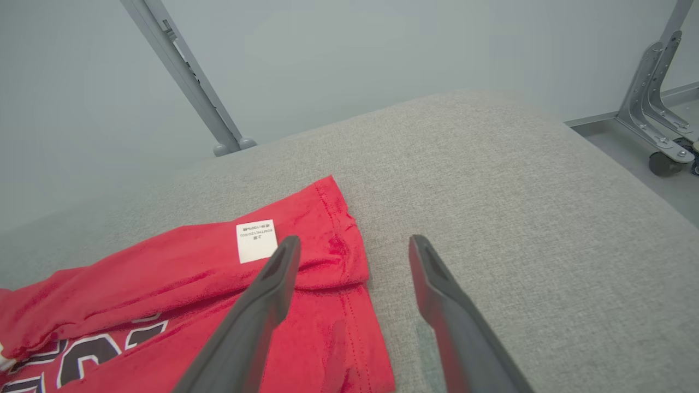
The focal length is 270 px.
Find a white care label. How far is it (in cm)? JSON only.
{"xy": [255, 233], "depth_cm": 19.5}
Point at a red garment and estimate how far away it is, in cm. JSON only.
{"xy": [176, 279], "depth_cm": 19.0}
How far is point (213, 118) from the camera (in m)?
0.63
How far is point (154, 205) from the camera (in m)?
0.30
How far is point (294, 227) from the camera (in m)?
0.21
